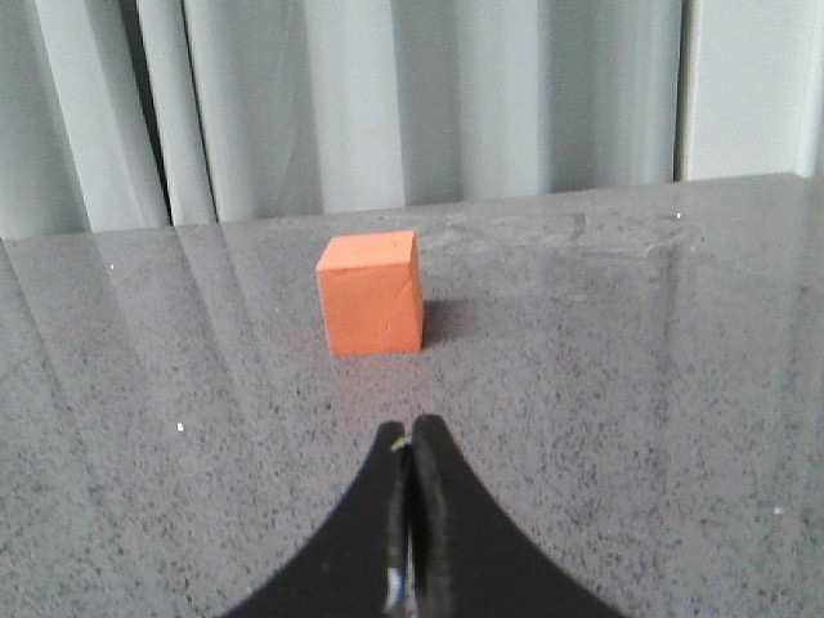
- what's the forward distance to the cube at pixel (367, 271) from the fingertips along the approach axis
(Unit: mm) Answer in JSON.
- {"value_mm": 271}
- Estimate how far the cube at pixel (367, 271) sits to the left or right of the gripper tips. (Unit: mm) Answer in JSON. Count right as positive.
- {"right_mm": -30}
